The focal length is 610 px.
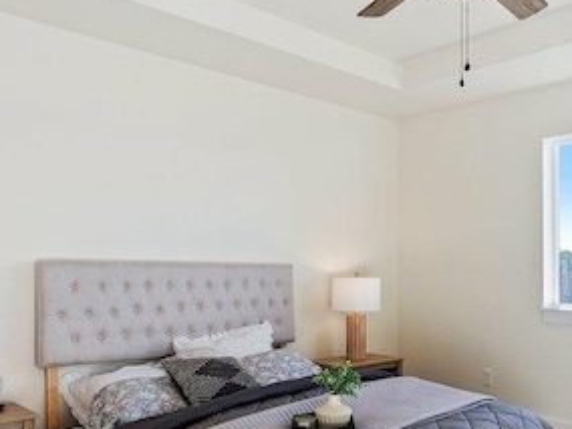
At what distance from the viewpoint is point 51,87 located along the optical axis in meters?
3.72

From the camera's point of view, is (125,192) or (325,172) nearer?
(125,192)

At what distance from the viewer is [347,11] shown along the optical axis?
3.64 meters

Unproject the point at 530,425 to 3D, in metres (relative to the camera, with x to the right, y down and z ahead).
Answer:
(1.12, 0.97, 2.61)

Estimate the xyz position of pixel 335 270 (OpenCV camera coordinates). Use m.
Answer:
(0.41, 0.45, 4.88)

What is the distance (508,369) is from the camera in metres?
4.28

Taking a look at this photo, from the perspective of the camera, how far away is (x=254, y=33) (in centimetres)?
371

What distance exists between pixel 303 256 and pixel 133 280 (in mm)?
1363

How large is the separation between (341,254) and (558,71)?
2134 millimetres

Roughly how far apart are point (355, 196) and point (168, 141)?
162 centimetres

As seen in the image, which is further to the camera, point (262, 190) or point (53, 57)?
point (262, 190)

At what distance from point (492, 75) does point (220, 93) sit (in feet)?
5.99

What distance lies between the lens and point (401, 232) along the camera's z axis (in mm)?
5246

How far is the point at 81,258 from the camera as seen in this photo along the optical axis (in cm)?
374

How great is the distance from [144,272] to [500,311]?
8.22 feet

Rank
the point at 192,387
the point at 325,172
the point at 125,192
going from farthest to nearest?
1. the point at 325,172
2. the point at 125,192
3. the point at 192,387

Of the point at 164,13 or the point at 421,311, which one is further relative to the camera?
the point at 421,311

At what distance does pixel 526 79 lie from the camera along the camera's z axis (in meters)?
4.03

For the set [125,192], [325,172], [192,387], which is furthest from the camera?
[325,172]

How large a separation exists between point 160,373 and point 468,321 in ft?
7.85

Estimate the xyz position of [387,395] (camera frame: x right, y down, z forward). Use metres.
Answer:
(0.51, 0.90, 2.96)

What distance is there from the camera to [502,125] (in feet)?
14.7

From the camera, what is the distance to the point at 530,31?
3.55 m
